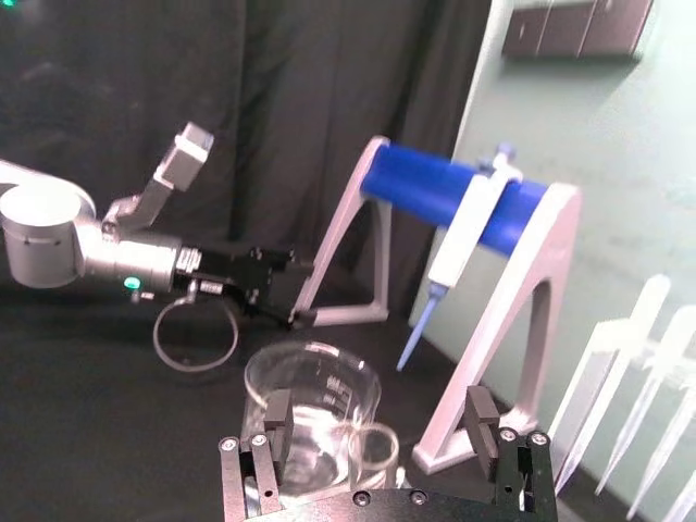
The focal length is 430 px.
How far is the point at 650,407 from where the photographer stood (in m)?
0.659

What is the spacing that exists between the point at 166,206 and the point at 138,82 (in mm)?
226

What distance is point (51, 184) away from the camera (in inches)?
16.29

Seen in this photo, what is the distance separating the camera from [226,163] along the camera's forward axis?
848mm

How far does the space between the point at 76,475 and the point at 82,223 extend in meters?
0.216

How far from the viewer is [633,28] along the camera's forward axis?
0.664m

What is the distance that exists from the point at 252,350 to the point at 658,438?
2.053ft

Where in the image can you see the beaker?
(312, 405)

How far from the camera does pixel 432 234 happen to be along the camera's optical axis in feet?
3.459

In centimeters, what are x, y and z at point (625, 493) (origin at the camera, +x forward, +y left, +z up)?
(69.5, -45.6, -37.9)

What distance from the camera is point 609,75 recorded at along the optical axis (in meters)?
0.714

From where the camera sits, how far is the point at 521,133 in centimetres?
86.3

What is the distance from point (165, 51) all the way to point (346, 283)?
20.39 inches

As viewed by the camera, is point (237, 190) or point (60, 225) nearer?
point (60, 225)

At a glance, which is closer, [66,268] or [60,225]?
[60,225]

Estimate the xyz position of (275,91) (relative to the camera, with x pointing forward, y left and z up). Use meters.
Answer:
(0.843, 0.141, 0.336)

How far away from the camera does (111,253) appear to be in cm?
40.2

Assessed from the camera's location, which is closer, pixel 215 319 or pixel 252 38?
pixel 215 319
